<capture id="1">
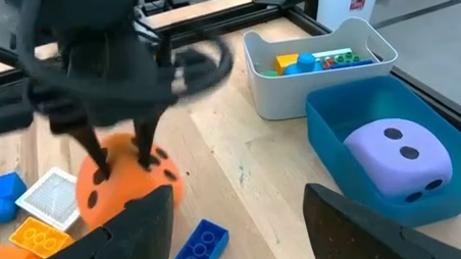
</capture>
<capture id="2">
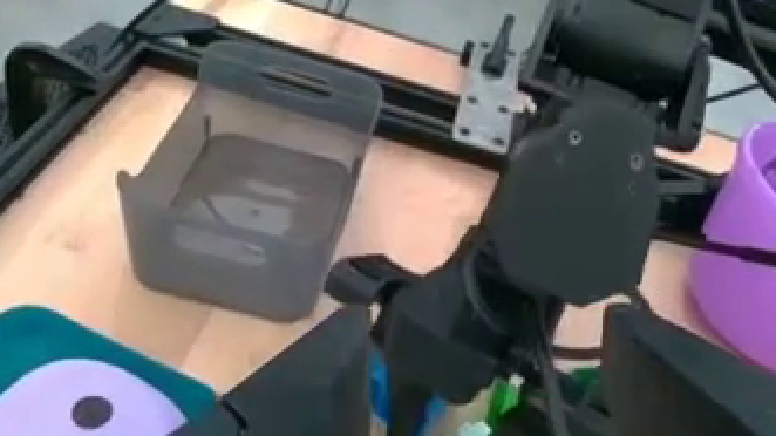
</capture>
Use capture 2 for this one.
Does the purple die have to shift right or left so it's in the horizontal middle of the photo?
Right

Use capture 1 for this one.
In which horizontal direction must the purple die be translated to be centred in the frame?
Left

